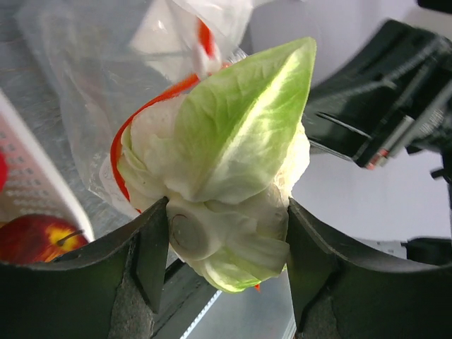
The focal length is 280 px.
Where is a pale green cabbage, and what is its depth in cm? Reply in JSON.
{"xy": [233, 155], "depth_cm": 11.0}
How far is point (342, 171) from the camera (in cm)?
77.9
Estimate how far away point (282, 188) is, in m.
0.125
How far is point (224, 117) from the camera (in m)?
0.108
